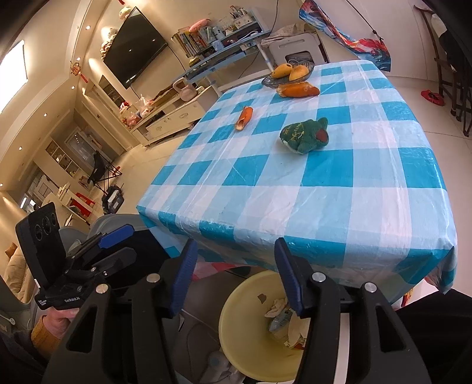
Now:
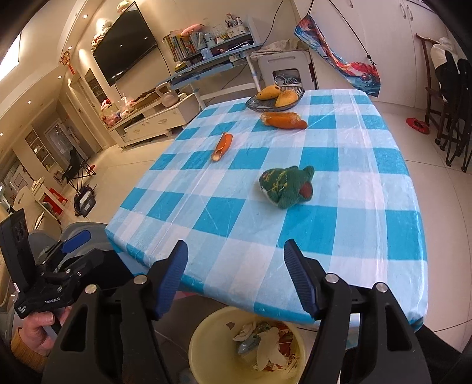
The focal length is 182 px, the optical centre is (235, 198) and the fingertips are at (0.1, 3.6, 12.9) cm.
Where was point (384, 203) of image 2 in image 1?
[396, 142]
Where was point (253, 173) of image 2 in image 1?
[274, 134]
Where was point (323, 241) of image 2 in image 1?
[343, 176]
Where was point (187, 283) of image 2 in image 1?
[217, 231]
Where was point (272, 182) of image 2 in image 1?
[291, 133]
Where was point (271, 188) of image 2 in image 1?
[291, 138]
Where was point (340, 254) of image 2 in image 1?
[360, 185]
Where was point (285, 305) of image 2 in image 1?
[313, 235]
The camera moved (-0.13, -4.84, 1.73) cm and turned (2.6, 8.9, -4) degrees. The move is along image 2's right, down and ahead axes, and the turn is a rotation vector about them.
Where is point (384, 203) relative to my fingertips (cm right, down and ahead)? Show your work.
Match in image 1: (396, 142)
Lens distortion: too large to triangulate
Depth ~ 14.8 cm
Right of the camera ~ 16.2 cm
Down from the camera ~ 0.5 cm
Offset = (right, down, depth) - fingertips = (16.2, 0.5, 14.8) - (0.1, 3.6, 12.9) = (16.1, -3.1, 1.9) cm
Is that point where the fingertips would close? no
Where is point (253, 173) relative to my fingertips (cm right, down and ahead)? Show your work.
Match in image 1: (274, 134)
Lens distortion: too large to triangulate
Depth ~ 25.9 cm
Right of the camera = (x - centre x) * depth / focal length = (253 - 235) * 25.9 / 182 = 2.6 cm
Down from the camera = (y - centre y) * depth / focal length = (173 - 198) * 25.9 / 182 = -3.6 cm
Offset = (right, down, depth) - fingertips = (2.6, -3.6, 25.9) - (0.1, 3.6, 12.9) = (2.5, -7.2, 13.0) cm
Is that point where the fingertips would close? no
